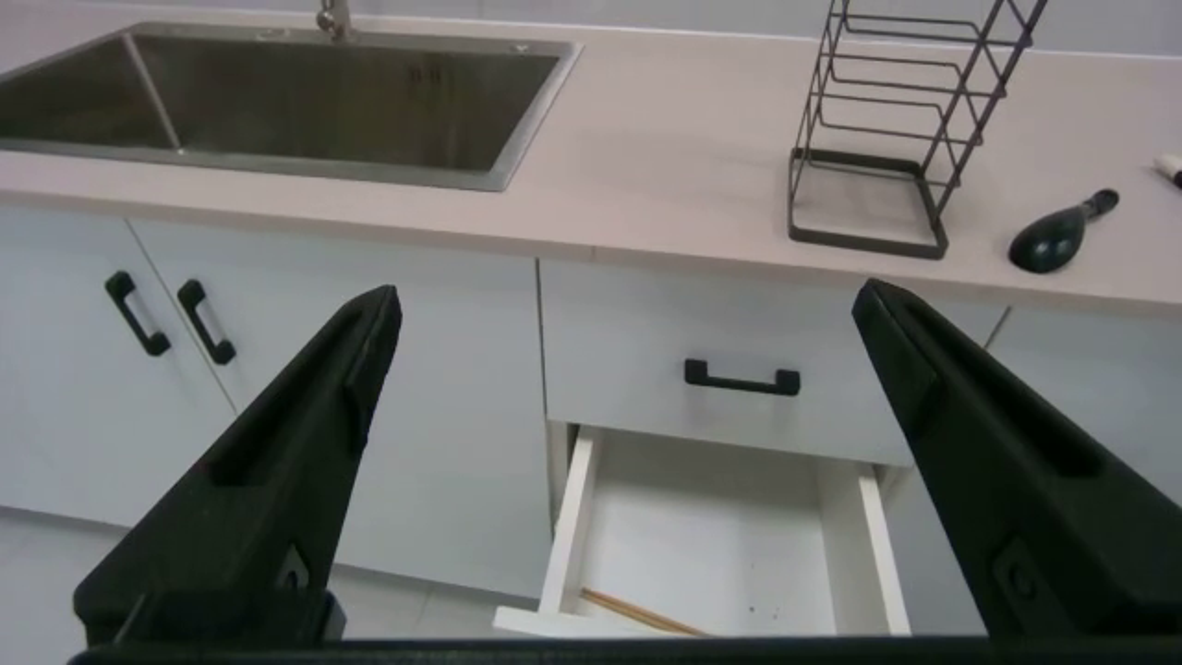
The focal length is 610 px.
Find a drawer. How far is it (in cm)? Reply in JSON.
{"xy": [728, 536], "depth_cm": 73.0}
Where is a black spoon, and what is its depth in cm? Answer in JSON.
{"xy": [1048, 242], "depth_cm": 44.4}
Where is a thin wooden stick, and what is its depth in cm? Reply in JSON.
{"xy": [658, 621], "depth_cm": 65.8}
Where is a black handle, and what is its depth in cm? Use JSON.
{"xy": [154, 342], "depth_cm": 64.2}
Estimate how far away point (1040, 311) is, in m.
0.463
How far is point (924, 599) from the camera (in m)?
0.761
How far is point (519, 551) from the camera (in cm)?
81.7
